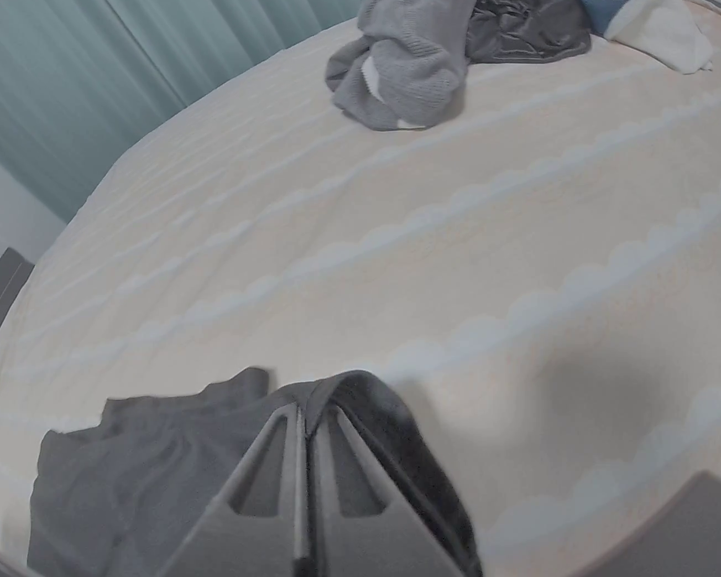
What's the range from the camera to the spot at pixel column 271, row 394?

12.2 centimetres.

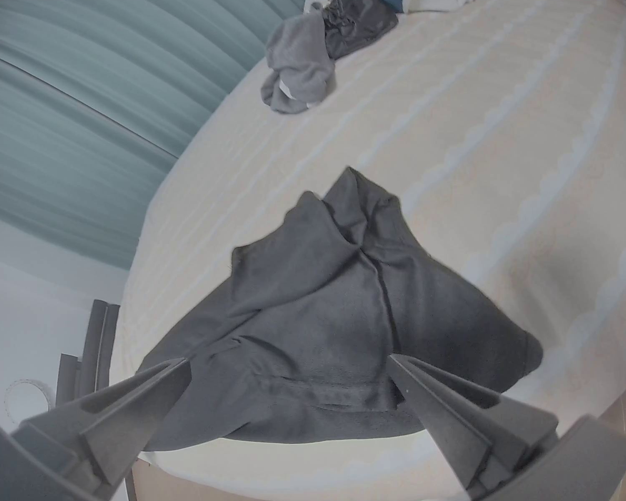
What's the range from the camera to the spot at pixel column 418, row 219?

16.5 centimetres.

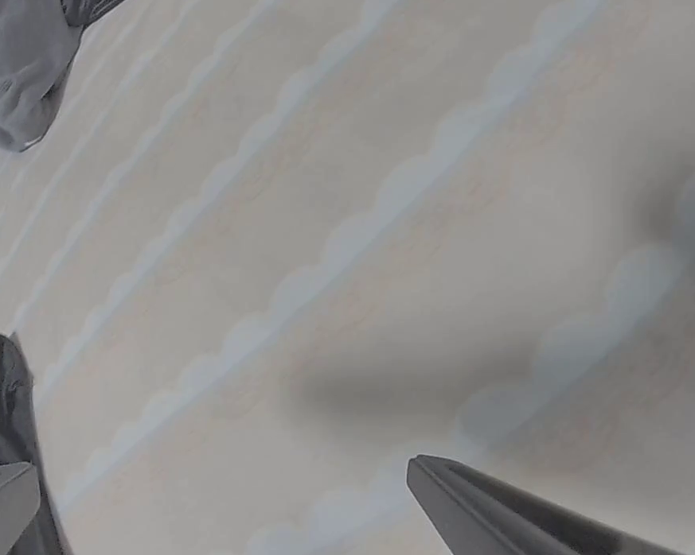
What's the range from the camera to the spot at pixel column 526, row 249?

13.1 centimetres.

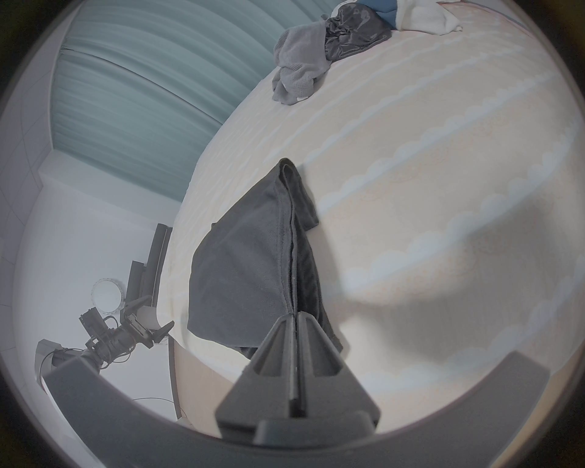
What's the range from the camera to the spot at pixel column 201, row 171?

81.6 centimetres.

